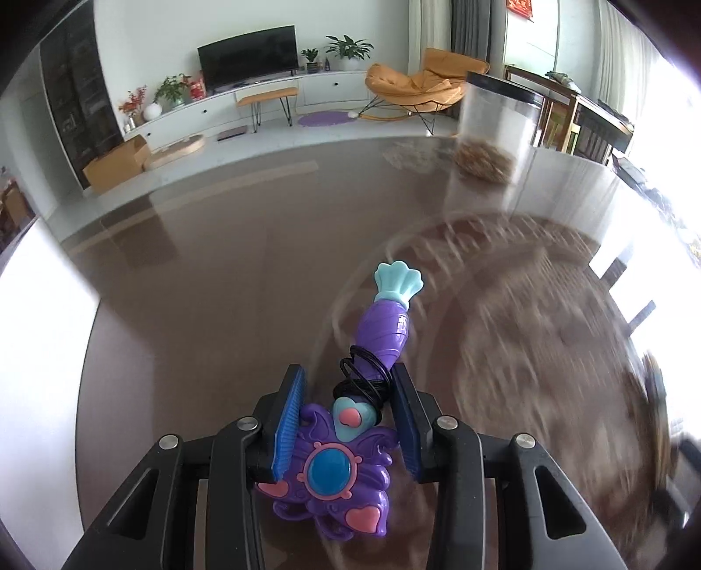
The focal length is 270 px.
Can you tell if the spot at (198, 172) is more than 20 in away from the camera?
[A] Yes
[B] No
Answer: [B]
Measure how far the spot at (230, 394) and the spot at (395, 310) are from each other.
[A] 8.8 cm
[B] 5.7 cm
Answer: [A]
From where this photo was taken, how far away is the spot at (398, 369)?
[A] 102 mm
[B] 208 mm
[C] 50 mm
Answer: [A]
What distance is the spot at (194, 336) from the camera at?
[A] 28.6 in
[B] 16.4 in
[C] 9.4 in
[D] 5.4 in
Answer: [D]
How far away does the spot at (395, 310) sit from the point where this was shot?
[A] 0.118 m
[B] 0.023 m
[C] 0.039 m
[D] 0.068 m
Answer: [A]
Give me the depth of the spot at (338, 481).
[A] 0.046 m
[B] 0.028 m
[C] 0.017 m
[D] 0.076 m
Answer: [D]
